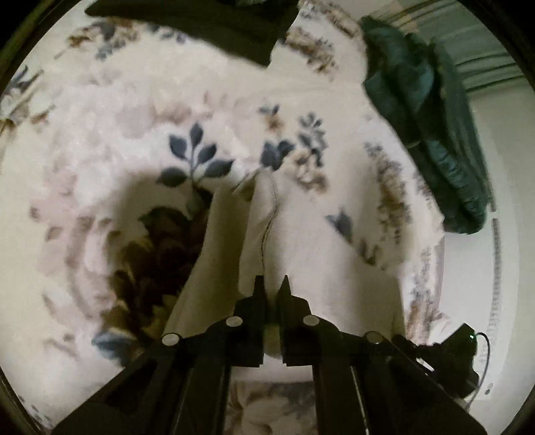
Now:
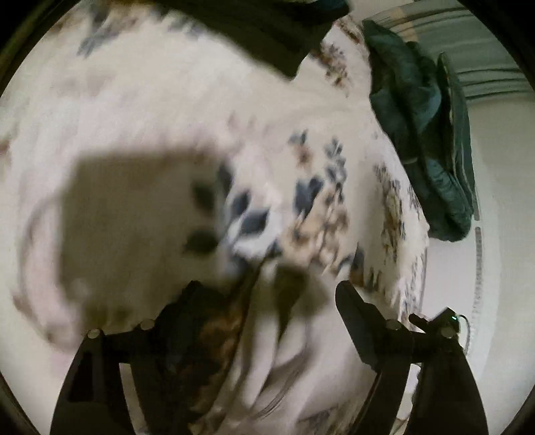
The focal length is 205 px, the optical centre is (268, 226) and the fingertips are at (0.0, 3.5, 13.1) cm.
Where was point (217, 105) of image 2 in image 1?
[194, 87]
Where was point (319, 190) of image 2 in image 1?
[290, 151]
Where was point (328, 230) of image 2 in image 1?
[300, 186]
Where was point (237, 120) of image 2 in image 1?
[210, 96]
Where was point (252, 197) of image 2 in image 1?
[218, 149]
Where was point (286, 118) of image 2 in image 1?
[257, 94]
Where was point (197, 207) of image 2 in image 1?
[171, 152]
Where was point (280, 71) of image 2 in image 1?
[254, 61]
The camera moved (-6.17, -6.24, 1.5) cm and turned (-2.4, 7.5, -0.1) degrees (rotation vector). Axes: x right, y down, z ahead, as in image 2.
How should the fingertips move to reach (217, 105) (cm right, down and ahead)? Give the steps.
Match in image 1: (194, 87)
Lens distortion: too large to triangulate
Depth ≈ 14.7 cm
Right of the camera ≈ -4.3 cm
Down from the camera ≈ -10.2 cm
From the fingertips = (right, down, depth) - fingertips = (-4.3, -10.2, 14.7) - (0.0, 3.5, 13.1) = (-4.3, -13.7, 1.6) cm
Between the fingers? no
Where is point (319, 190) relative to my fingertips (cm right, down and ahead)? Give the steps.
Match in image 1: (290, 151)
Lens distortion: small
Corrected for the turn = (290, 151) rotated by (2.4, -7.5, 0.1) degrees = (263, 142)
Shift in x = 263 - 319 = -56 px
Pixels from centre = 263 - 268 = -5 px
Depth = (focal length × move right - pixels from centre × move ahead) / shift = (205 × (-6.17) - (-5) × 1.5) / (-56) = (-1264.85 - (-7.5)) / (-56) = -1257.35 / (-56) = 22.5 cm
Right of the camera ≈ 5.8 cm
Down from the camera ≈ -4.1 cm
From the fingertips = (right, down, depth) - fingertips = (5.8, -4.1, 22.5) - (0.0, 3.5, 13.1) = (5.8, -7.6, 9.4) cm
Between the fingers? no
